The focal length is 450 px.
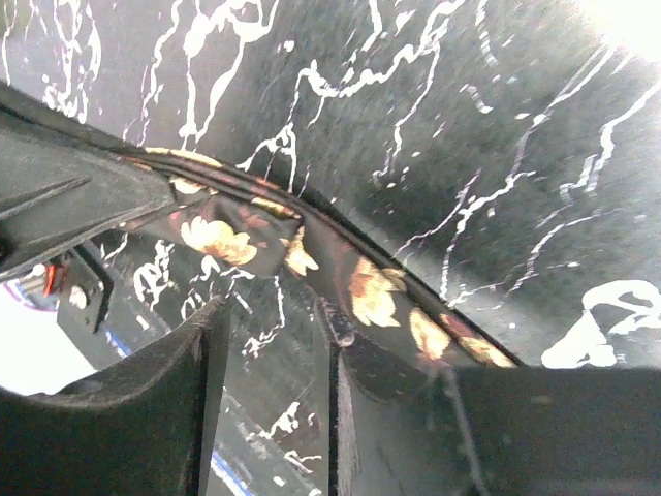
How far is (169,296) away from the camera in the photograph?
297 mm

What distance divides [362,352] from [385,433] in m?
0.044

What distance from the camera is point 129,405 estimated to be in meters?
0.057

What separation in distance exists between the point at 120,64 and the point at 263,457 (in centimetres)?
26.6

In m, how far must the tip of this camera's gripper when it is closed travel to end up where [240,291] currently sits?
0.116

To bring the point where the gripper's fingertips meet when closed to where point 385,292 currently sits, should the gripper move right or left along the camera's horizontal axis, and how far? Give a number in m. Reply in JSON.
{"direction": "right", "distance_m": 0.042}

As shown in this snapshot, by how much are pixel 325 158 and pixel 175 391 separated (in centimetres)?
14.3

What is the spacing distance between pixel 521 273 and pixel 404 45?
97 millimetres

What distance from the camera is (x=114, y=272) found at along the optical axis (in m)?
0.328

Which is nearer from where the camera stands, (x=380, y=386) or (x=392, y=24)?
(x=380, y=386)

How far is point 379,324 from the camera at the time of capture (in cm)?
18.3

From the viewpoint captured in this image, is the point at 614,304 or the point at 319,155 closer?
the point at 614,304

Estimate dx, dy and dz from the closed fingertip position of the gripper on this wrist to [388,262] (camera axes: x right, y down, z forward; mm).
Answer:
(46, -13, 52)

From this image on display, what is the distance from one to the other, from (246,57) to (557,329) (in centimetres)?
17.7

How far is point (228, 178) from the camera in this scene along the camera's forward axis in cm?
20.0

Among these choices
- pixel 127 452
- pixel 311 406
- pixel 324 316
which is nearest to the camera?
pixel 127 452

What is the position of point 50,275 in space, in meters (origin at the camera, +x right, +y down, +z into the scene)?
(-0.238, 0.023, 0.359)

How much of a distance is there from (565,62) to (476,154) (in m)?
0.039

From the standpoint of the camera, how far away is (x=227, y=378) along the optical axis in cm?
29.1

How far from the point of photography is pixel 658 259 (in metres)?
0.154

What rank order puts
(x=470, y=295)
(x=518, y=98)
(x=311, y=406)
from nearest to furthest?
(x=518, y=98), (x=470, y=295), (x=311, y=406)

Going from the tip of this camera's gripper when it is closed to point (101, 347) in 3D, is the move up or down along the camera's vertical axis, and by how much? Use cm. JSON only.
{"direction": "down", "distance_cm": 6.8}

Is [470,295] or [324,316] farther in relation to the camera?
[470,295]

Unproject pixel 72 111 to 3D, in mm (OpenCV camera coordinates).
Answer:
(-176, -94, 291)

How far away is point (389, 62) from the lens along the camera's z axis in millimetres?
177

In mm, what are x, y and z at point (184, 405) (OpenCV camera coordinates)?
(-29, 32, 87)

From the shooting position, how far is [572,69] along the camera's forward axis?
5.88 inches
